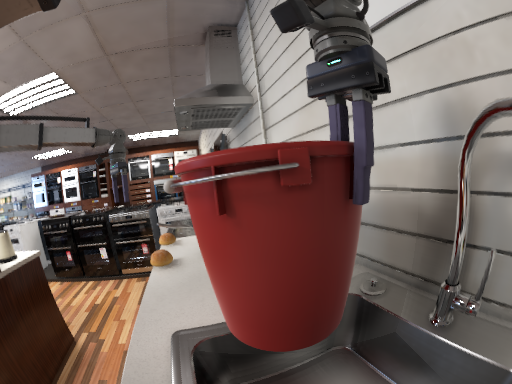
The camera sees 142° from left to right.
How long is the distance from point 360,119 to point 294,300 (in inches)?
7.69

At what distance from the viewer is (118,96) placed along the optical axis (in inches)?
80.62

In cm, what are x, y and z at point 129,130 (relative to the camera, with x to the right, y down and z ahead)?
(-258.8, -125.8, 355.7)

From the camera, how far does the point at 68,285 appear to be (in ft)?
6.197

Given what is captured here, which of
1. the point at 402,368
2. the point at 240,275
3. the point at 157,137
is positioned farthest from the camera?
the point at 157,137

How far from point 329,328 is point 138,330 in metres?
0.378

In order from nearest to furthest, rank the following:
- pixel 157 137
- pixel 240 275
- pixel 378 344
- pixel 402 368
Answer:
pixel 240 275, pixel 402 368, pixel 378 344, pixel 157 137

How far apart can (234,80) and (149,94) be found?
1.640m

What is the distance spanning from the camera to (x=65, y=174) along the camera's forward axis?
3.972 meters

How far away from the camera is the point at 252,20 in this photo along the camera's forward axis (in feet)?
3.289

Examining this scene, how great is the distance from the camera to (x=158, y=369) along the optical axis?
22.4 centimetres

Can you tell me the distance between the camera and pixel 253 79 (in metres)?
1.143

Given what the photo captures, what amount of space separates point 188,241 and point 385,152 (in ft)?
3.056

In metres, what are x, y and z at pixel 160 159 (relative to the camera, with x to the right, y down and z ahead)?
(-2.466, -0.839, 4.909)

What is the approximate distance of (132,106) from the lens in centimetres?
248.3

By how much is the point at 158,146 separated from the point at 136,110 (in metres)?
2.947

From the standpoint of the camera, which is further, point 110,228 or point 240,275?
point 110,228

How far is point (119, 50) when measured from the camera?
1.212m

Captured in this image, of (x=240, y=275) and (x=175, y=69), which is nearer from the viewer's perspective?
(x=240, y=275)

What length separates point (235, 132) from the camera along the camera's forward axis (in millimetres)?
1687

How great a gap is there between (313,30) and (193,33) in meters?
1.708

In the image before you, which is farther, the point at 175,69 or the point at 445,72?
the point at 175,69

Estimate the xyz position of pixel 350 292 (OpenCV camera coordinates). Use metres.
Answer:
(0.221, 0.235, 0.409)
